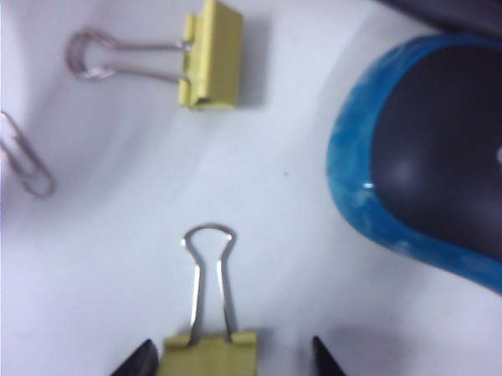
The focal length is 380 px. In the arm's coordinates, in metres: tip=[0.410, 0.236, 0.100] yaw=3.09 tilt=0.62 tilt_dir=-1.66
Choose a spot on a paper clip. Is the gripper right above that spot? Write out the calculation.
Paper clip: at (211, 45)
Where the gripper would land: (239, 330)
Gap right in the image ≈ -0.009 m
Gap up in the image ≈ 0.075 m
Image right, in the arm's axes = (cos(yaw), sin(yaw)) = (cos(3.09), sin(3.09)) = (-0.999, 0.052)
Image up, in the arm's axes = (-sin(yaw), cos(yaw)) = (-0.052, -0.999)
Move = gap right × image right + gap up × image up = -0.009 × (-0.999, 0.052) + 0.075 × (-0.052, -0.999) = (0.005, -0.075) m
New position = tip + move = (0.410, 0.236) + (0.005, -0.075) = (0.415, 0.161) m
Distance to move = √(0.005² + (-0.075)²) = 0.075 m
Lined up (within 0.02 m)? 0.075 ≥ 0.02, so no
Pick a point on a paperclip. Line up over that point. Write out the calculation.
Paperclip: at (32, 173)
Where the gripper would land: (239, 330)
Gap right in the image ≈ -0.060 m
Gap up in the image ≈ 0.043 m
Image right, in the arm's axes = (cos(yaw), sin(yaw)) = (cos(3.09), sin(3.09)) = (-0.999, 0.052)
Image up, in the arm's axes = (-sin(yaw), cos(yaw)) = (-0.052, -0.999)
Move = gap right × image right + gap up × image up = -0.060 × (-0.999, 0.052) + 0.043 × (-0.052, -0.999) = (0.058, -0.046) m
New position = tip + move = (0.410, 0.236) + (0.058, -0.046) = (0.468, 0.190) m
Distance to move = √(0.058² + (-0.046)²) = 0.074 m
Lined up to begin with (within 0.02 m)? 0.074 ≥ 0.02, so no
